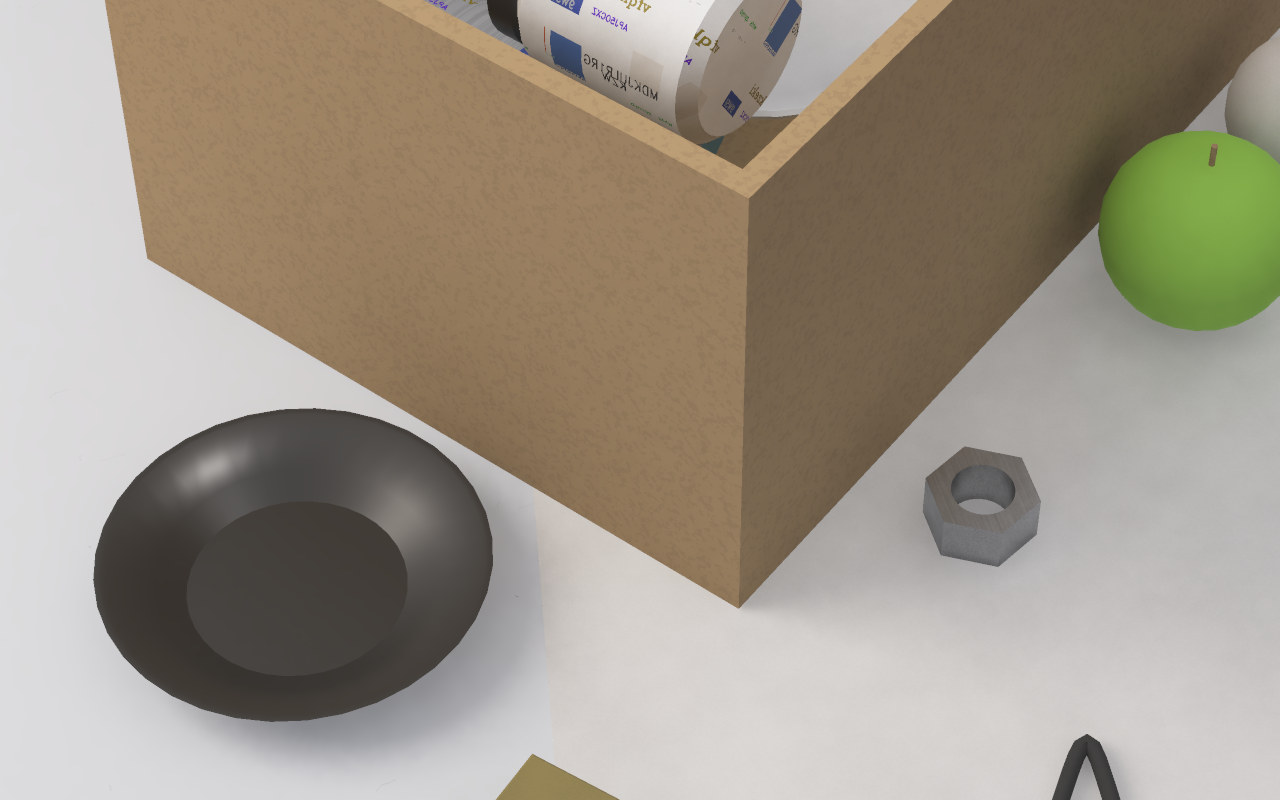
Please report the distance between the lens and the nut at (x=987, y=484). [m] Format: JSON

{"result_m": 1.33}

Any idea how far the plate at (x=293, y=564) is from the nut at (x=987, y=484)? [m] Format: JSON

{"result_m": 0.27}

Tell me the distance from the viewpoint to the plate at (x=293, y=564). [m] Format: JSON

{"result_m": 1.32}

